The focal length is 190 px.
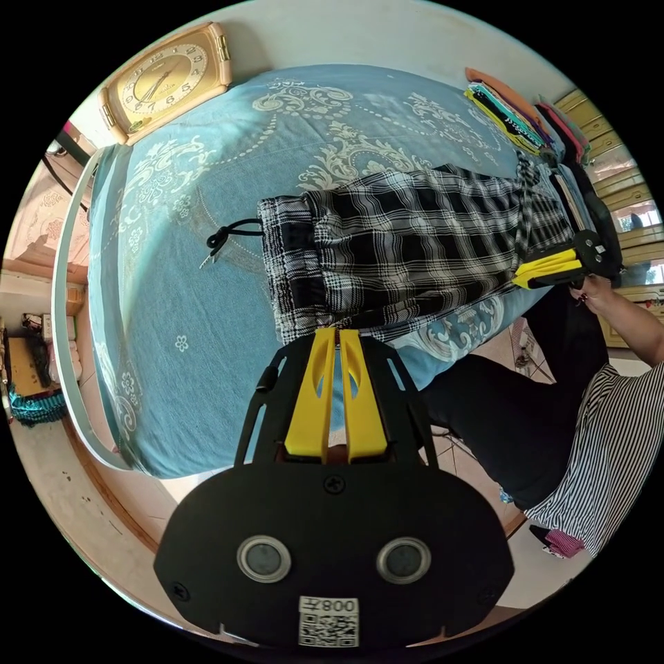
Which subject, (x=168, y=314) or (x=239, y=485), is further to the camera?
(x=168, y=314)

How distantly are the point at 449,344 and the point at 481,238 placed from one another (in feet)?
0.73

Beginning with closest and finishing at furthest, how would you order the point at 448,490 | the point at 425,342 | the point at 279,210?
the point at 448,490 → the point at 279,210 → the point at 425,342

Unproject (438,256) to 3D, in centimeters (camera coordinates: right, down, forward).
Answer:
(16.0, -12.8, 26.4)

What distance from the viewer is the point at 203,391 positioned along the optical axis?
23.0 cm

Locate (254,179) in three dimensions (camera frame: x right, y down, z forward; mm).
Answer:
(-130, -255, 235)

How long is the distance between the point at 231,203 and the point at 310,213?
5.85 inches

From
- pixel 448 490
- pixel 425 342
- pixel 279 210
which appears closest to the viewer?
pixel 448 490

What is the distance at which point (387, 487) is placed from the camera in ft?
0.15

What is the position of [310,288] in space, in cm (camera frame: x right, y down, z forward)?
(-2.8, -5.7, 21.6)

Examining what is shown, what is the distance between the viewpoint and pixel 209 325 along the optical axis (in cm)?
23.1

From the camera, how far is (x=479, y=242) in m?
0.28

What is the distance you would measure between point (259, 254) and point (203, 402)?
221mm

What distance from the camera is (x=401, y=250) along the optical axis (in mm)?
253

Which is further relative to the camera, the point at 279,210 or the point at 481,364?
the point at 481,364

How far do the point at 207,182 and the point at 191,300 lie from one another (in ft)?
0.70

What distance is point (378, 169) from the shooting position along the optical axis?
262mm

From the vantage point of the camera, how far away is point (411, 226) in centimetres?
25.6

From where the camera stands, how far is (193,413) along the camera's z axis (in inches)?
8.92

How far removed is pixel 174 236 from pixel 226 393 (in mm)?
263

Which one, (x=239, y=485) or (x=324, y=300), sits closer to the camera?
(x=239, y=485)

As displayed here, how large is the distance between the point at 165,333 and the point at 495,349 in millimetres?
1388

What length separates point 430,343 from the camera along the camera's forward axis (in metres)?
0.26
